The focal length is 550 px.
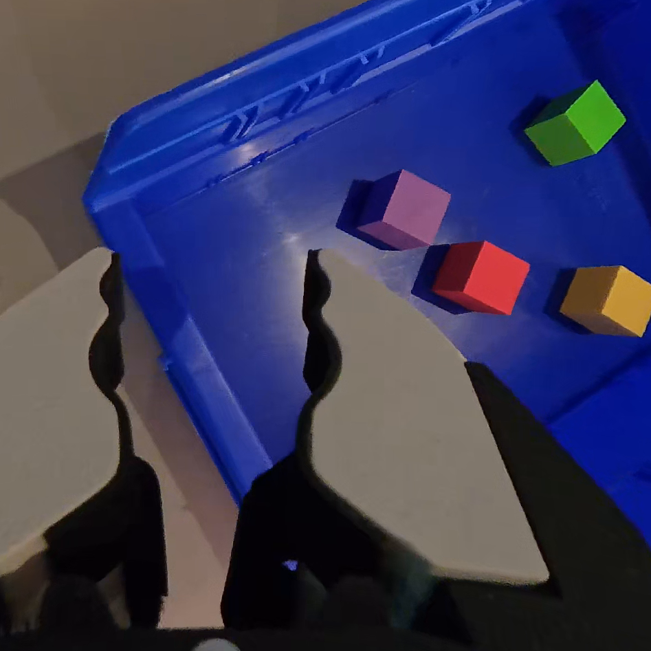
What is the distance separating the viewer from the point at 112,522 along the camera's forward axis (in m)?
0.069

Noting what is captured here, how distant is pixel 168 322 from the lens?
0.608 feet

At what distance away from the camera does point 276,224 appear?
0.249 m

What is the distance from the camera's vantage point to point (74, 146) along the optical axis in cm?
21.4

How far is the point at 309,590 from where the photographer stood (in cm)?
19.4

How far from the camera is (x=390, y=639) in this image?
2.24 inches

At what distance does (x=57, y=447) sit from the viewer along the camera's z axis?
71 mm

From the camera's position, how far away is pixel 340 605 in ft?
0.204

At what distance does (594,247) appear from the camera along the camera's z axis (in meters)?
0.319
